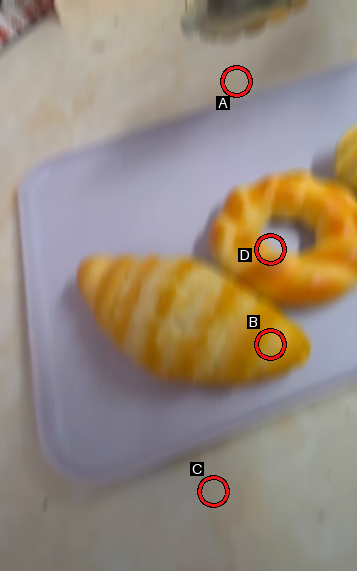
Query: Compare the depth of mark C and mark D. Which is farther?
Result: mark D
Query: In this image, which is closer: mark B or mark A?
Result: mark B
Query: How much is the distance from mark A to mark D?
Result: 9.7 inches
